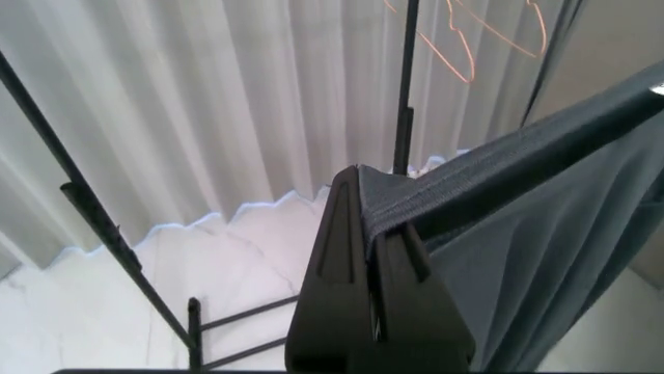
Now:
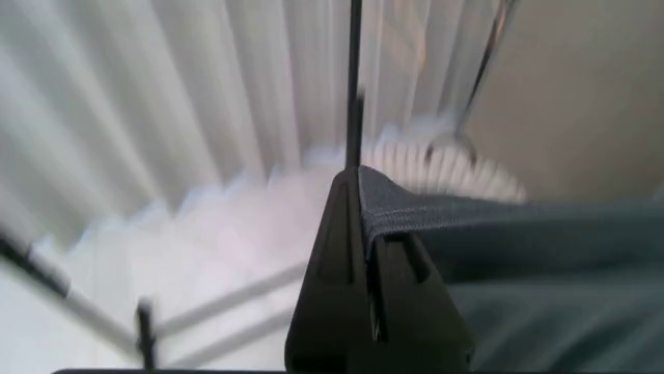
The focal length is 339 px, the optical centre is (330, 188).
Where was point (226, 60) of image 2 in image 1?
[287, 83]
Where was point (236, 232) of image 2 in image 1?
[283, 241]
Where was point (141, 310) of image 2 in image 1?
[193, 304]
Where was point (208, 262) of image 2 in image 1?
[255, 267]
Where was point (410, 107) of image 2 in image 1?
[457, 133]
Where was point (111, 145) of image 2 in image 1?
[181, 154]
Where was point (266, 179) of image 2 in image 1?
[313, 194]
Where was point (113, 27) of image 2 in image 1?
[196, 52]
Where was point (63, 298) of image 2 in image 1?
[138, 276]
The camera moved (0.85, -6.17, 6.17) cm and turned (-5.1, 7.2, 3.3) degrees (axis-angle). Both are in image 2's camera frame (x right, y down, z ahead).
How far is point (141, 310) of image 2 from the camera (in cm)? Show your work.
Same point in image 1: (193, 304)
Lens distortion: small
Without the rotation = (193, 304) rotated by (5.1, -7.2, -3.3) degrees = (152, 286)
Disparity in y = 286 - 310 = -24 px
Pixels from centre = 286 - 188 = 98 px
Depth = (focal length × move down - pixels from centre × move ahead) / disparity = (339 × (-6.17) - 98 × 6.17) / (-24) = (-2091.63 - 604.66) / (-24) = -2696.29 / (-24) = 112.3 cm
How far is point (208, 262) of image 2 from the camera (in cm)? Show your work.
Same point in image 1: (255, 267)
Lens distortion: small
Without the rotation = (255, 267) rotated by (5.1, -7.2, -3.3) degrees = (215, 243)
Disparity in y = 243 - 262 = -19 px
Pixels from centre = 243 - 188 = 55 px
Depth = (focal length × move down - pixels from centre × move ahead) / disparity = (339 × (-6.17) - 55 × 6.17) / (-19) = (-2091.63 - 339.35) / (-19) = -2430.98 / (-19) = 127.9 cm
